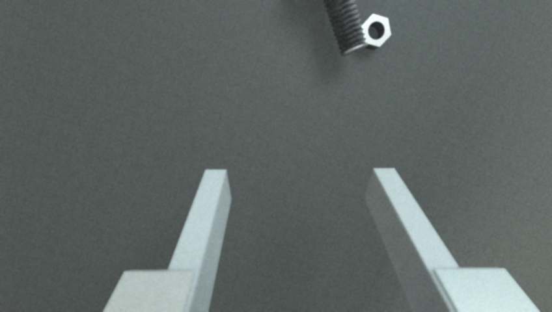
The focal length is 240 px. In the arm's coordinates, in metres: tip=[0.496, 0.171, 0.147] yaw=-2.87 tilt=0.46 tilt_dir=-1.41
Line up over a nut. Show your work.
Nut: pixel (380, 28)
Where the gripper would land: (286, 161)
Offset right in the picture ≈ 0.057 m
Offset up in the picture ≈ 0.082 m
Picture right, in the arm's axes = (cos(yaw), sin(yaw)) = (cos(-2.87), sin(-2.87)) = (-0.963, -0.268)
Picture up, in the arm's axes = (-sin(yaw), cos(yaw)) = (0.268, -0.963)
Move = offset right · picture right + offset up · picture up = 0.057 · (-0.963, -0.268) + 0.082 · (0.268, -0.963) = (-0.033, -0.094) m
New position = tip + move = (0.496, 0.171) + (-0.033, -0.094) = (0.463, 0.077) m
Length of the move = √((-0.033)² + (-0.094)²) = 0.100 m
Lined up to begin with (within 0.02 m)? 0.100 ≥ 0.02, so no
